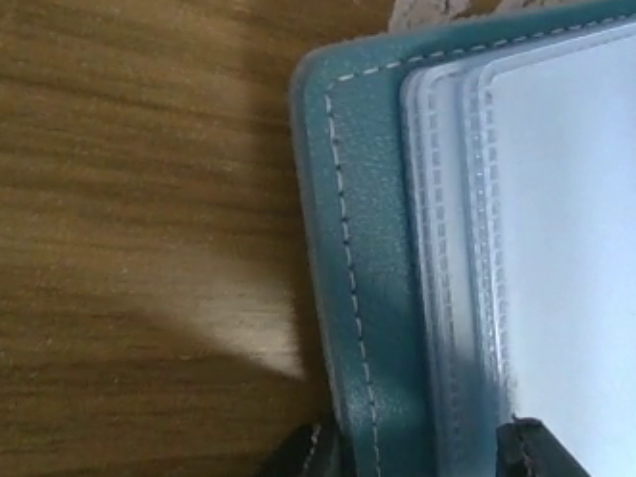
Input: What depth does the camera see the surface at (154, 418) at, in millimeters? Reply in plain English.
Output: Looking through the camera, the surface at (154, 418) is about 88 millimeters away.
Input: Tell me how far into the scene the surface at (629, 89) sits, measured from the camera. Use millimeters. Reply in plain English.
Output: The photo places the surface at (629, 89) at a depth of 91 millimeters.
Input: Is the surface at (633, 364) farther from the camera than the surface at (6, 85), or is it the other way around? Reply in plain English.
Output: Given the surface at (633, 364) and the surface at (6, 85), the farther one from the lens is the surface at (633, 364).
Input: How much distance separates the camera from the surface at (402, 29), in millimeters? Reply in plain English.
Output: The distance from the camera to the surface at (402, 29) comes out to 86 millimeters.
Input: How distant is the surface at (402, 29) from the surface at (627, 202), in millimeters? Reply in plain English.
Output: The distance of the surface at (627, 202) from the surface at (402, 29) is about 38 millimeters.
